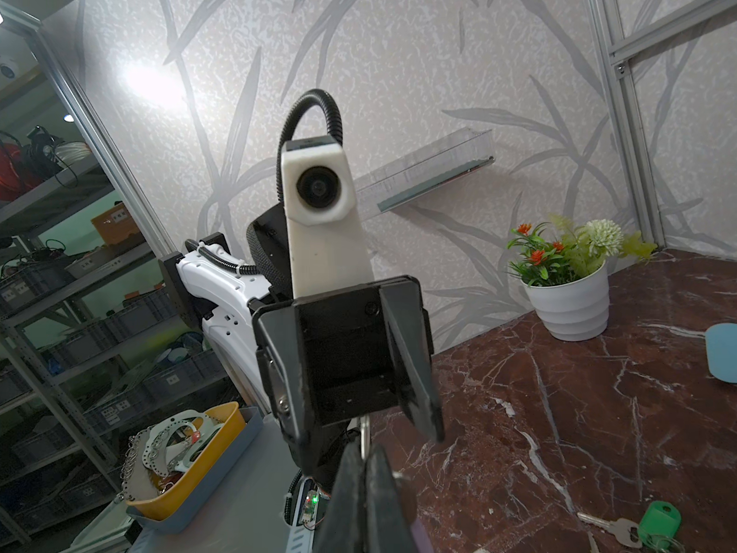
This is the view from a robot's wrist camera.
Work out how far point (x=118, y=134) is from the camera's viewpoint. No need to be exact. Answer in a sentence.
Looking through the camera, point (x=118, y=134) is about 67 cm away.
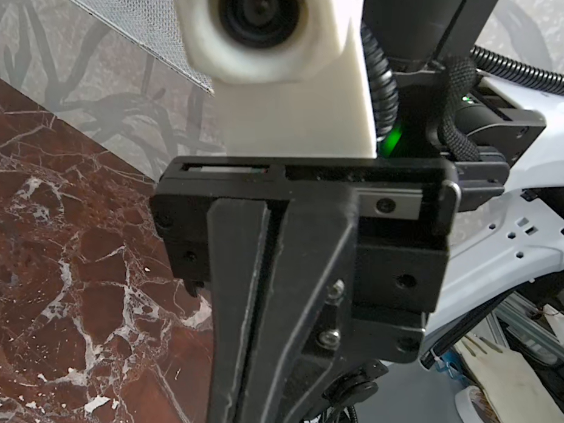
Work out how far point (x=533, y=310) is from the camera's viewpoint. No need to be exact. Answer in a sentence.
Looking through the camera, point (x=533, y=310) is about 131 cm away.
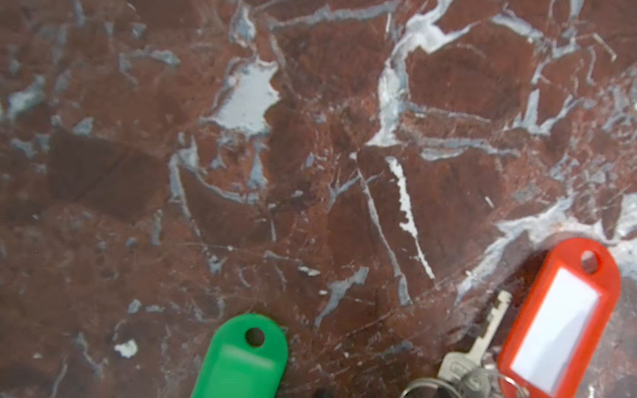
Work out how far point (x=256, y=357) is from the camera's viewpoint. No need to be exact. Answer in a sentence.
Looking through the camera, point (x=256, y=357) is about 10 cm away.
